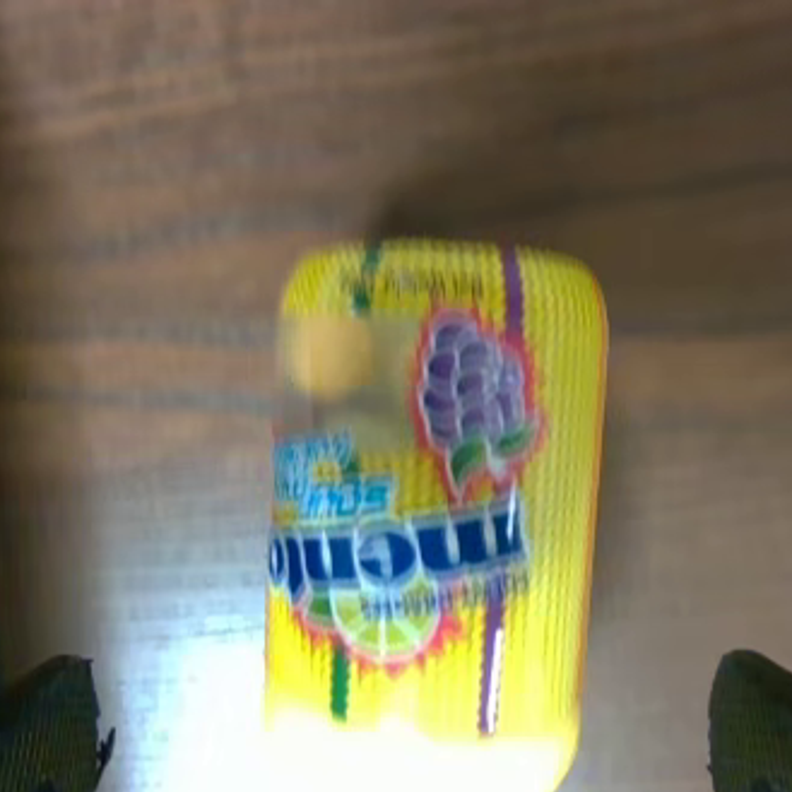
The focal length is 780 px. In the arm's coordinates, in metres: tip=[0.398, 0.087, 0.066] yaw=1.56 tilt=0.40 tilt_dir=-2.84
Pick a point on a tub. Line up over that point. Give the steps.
Tub: at (424, 783)
Spot straight below the gripper: (409, 660)
Offset right in the picture ~ 0.002 m
Offset up in the picture ~ -0.020 m
Picture right, in the arm's axes = (cos(yaw), sin(yaw)) = (cos(1.56), sin(1.56)) = (0.011, 1.000)
Picture up, in the arm's axes = (-sin(yaw), cos(yaw)) = (-1.000, 0.011)
Move = offset right * picture right + offset up * picture up = 0.002 * (0.011, 1.000) + (-0.020) * (-1.000, 0.011) = (0.020, 0.002) m
Goal = tip + move = (0.398, 0.087) + (0.020, 0.002) = (0.418, 0.089) m
Distance to move = sqrt(0.020**2 + 0.002**2) = 0.02010 m
Lined up before the move (within 0.02 m)? 0.02010 >= 0.02, so no
